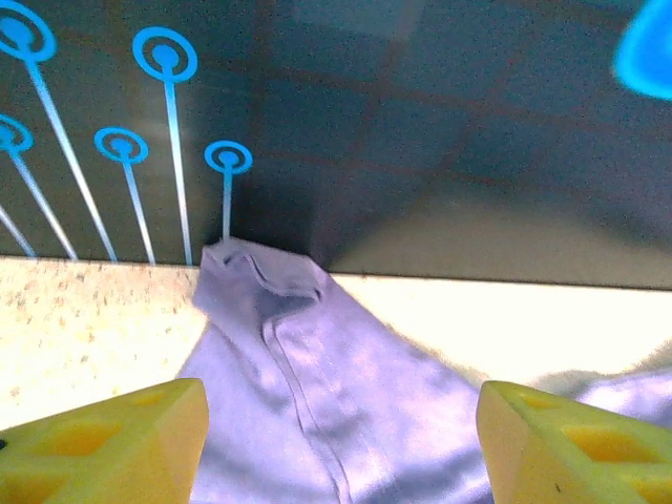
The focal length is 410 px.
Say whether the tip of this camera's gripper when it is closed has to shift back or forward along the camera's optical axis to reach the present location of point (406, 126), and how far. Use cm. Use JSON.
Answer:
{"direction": "forward", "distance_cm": 5.0}

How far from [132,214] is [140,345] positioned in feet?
0.20

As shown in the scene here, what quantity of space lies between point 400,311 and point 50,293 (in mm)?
178

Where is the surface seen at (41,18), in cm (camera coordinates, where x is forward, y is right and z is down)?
(10.3, -7.5, -5.9)

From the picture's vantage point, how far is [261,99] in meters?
0.13

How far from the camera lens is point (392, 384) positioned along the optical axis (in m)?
0.21

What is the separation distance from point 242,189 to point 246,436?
4.32 inches

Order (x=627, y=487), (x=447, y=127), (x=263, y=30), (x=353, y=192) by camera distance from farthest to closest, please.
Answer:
(x=353, y=192)
(x=447, y=127)
(x=263, y=30)
(x=627, y=487)

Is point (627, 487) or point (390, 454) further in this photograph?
point (390, 454)

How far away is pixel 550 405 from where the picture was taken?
7.6cm

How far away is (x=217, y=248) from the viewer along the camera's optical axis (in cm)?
20.1

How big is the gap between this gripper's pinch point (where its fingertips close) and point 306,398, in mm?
112

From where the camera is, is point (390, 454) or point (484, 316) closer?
point (390, 454)

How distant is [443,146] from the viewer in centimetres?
15.3

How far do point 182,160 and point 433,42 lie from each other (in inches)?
3.73

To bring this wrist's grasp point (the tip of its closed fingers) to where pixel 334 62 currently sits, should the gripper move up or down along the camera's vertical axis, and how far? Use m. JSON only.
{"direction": "up", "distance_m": 0.090}

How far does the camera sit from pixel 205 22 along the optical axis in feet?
0.35

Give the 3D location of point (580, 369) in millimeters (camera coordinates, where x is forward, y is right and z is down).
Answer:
(243, 147, 71)

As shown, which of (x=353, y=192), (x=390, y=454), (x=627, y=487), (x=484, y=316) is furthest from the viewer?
(x=484, y=316)

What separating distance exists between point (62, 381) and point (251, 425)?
0.277 ft

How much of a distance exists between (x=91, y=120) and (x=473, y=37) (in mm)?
121

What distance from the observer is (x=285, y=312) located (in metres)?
0.21

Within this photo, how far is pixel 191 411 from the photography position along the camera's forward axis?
8.6cm

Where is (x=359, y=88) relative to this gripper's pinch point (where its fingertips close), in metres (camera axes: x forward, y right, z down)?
(0.035, 0.006, -0.085)

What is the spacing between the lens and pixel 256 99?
0.13 meters

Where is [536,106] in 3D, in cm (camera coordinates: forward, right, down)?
(13.8, 6.8, -4.9)

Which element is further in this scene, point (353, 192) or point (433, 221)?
point (433, 221)
